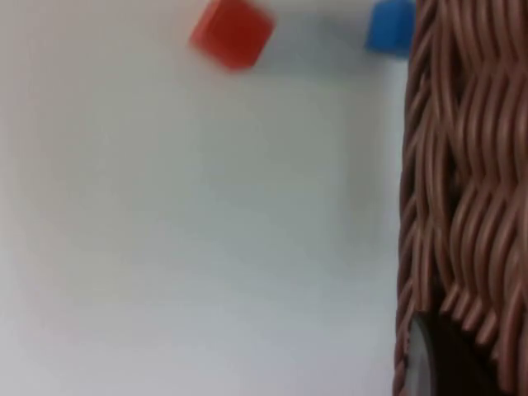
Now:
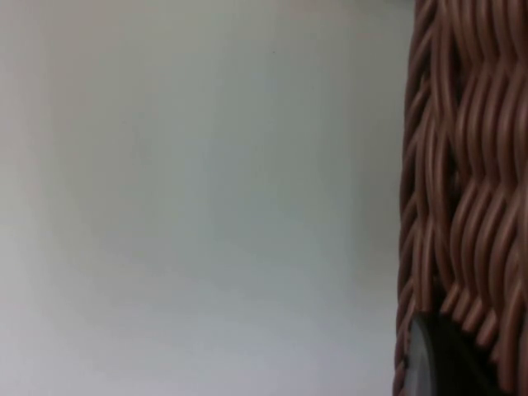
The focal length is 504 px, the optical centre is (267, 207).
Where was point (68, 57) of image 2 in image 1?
out of view
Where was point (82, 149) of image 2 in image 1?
[3, 257]
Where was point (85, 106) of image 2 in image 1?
[1, 215]
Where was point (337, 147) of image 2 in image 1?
[269, 214]
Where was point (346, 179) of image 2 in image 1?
[281, 244]
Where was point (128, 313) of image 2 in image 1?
out of view
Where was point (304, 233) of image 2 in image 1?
[242, 302]
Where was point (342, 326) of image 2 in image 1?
[288, 384]
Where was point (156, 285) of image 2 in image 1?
[93, 376]
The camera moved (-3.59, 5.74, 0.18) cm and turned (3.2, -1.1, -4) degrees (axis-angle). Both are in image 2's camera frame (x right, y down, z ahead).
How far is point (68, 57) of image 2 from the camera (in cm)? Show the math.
In image 1: out of view, so can't triangulate
Depth: about 24.0 cm
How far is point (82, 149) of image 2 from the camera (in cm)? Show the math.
In image 1: (3, 257)
Lens distortion: small
Without the rotation = (3, 257) rotated by (-3.2, 1.1, 4) degrees = (10, 267)
Parallax in y = 267 - 149 = 118 px
Pixels from centre = 267 - 207 = 60 px
Depth = (focal length * move down - pixels from centre * move ahead) / parallax = (504 * 5.74 - 60 * 0.18) / 118 = (2892.96 - 10.8) / 118 = 2882.16 / 118 = 24.4 cm
